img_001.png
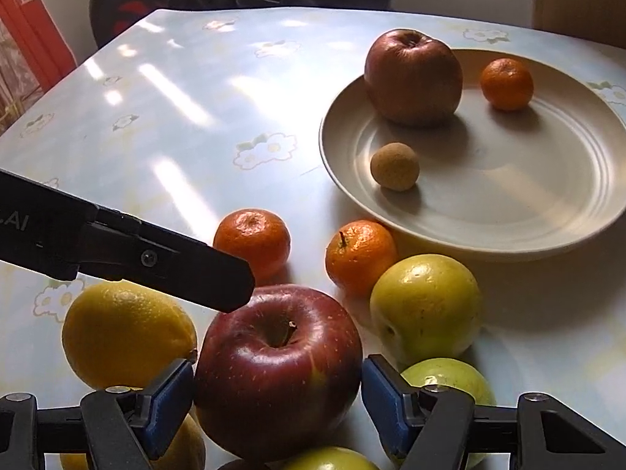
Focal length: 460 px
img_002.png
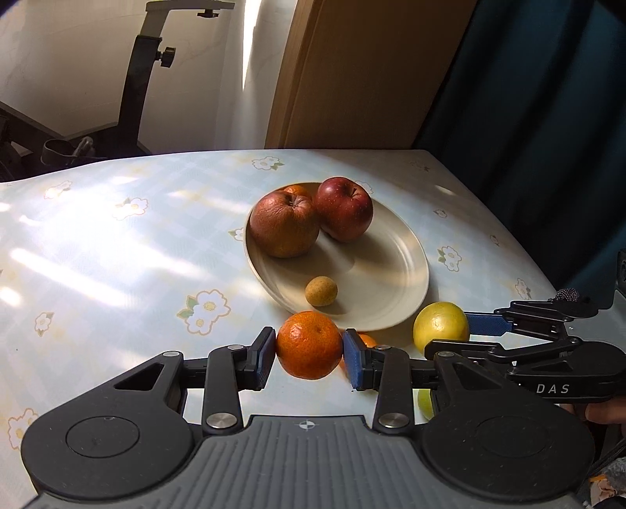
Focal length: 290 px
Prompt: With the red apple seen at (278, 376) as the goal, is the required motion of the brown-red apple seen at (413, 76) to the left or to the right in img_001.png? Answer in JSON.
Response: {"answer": "left"}

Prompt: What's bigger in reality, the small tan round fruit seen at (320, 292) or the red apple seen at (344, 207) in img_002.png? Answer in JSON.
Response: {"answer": "red apple"}

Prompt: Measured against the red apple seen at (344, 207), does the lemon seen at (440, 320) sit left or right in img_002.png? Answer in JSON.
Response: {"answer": "right"}

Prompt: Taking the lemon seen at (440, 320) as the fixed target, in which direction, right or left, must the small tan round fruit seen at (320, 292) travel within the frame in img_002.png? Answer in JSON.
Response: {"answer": "right"}

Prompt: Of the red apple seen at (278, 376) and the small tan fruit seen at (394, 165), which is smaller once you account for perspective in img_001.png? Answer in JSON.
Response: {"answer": "small tan fruit"}

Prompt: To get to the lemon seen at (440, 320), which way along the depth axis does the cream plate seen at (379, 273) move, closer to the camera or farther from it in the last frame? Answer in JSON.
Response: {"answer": "closer"}

